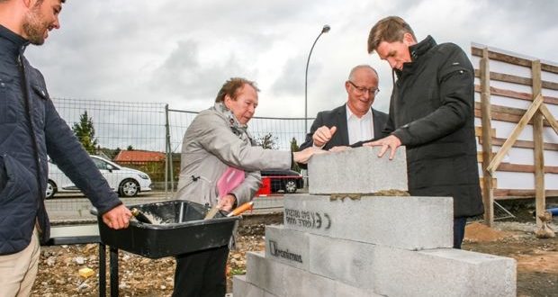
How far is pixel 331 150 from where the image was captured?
8.50 ft

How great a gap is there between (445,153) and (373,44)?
731 mm

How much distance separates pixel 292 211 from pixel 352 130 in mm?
988

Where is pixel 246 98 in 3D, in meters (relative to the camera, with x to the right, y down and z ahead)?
(-0.22, -0.33, 3.09)

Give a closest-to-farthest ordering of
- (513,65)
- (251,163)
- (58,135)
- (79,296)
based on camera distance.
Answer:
(58,135) → (251,163) → (79,296) → (513,65)

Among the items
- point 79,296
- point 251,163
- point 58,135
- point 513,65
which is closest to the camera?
point 58,135

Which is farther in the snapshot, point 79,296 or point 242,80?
point 79,296

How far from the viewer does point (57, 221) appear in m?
6.50

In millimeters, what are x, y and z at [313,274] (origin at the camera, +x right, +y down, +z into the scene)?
(199, 726, 2645)

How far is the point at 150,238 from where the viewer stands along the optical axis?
2139mm

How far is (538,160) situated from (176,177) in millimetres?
6317

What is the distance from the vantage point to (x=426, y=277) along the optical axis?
1.95 m

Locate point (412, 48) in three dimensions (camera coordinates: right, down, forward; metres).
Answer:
(0.72, -0.54, 2.47)

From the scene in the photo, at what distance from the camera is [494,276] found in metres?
1.86

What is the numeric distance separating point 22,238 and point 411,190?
184 cm

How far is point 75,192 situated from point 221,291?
6414mm

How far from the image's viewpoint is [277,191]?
10570mm

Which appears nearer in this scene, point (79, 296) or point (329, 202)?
point (329, 202)

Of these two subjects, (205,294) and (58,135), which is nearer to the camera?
(58,135)

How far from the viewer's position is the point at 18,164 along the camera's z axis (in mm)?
1730

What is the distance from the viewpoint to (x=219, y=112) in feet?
9.84

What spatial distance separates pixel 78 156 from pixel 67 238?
18.7 inches

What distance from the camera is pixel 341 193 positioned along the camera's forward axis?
8.11ft
